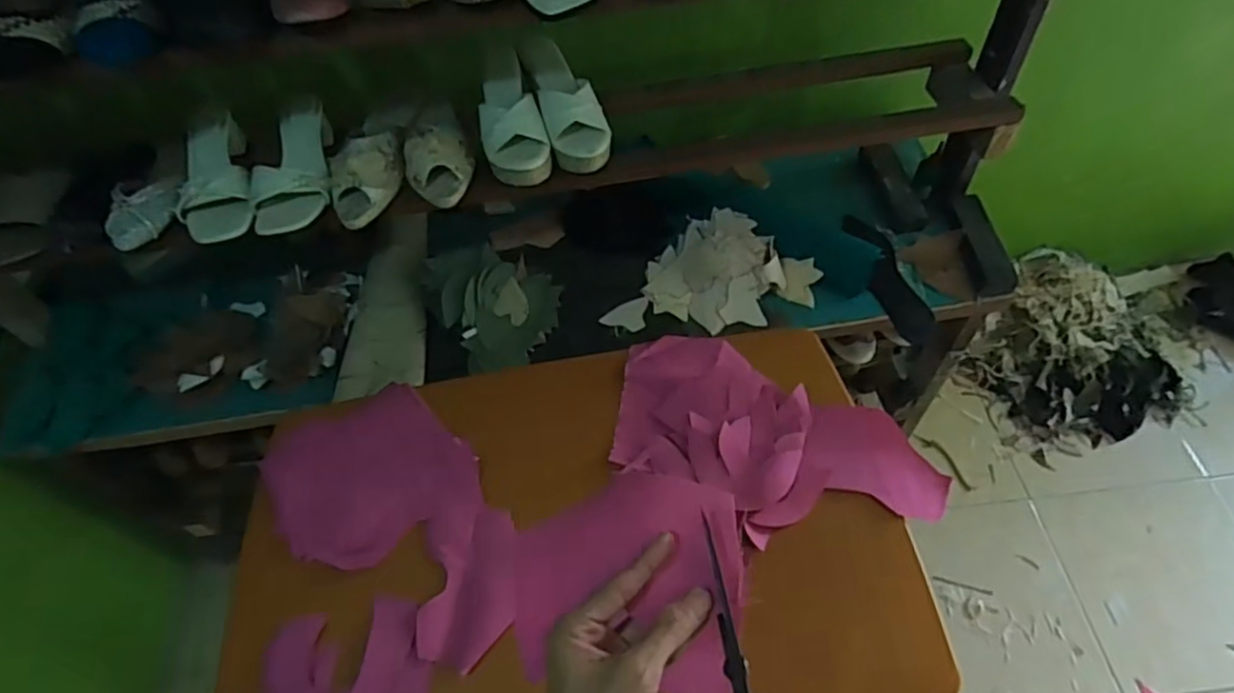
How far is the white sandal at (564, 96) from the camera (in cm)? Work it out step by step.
Edge pixels: (542, 34), (592, 172)
True size ~ 19.9 cm
Size in the image = sqrt((592 - 542)**2 + (172 - 34)**2) = 147 px
Focal length ~ 670 px
Distance from the camera = focal length * true size / size in the image = 670 * 19.9 / 147 = 90.7 cm
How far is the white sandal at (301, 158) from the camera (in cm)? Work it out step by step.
Edge pixels: (295, 106), (305, 227)
True size ~ 16.1 cm
Size in the image = sqrt((305 - 295)**2 + (227 - 106)**2) = 121 px
Distance from the camera = focal length * true size / size in the image = 670 * 16.1 / 121 = 89.1 cm
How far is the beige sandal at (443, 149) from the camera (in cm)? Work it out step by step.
Edge pixels: (439, 102), (439, 208)
True size ~ 14.3 cm
Size in the image = 208 - 102 = 106 px
Distance from the camera = focal length * true size / size in the image = 670 * 14.3 / 106 = 90.4 cm
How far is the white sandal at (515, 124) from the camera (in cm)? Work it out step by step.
Edge pixels: (488, 44), (535, 185)
True size ~ 19.9 cm
Size in the image = sqrt((535 - 488)**2 + (185 - 44)**2) = 149 px
Distance from the camera = focal length * true size / size in the image = 670 * 19.9 / 149 = 89.5 cm
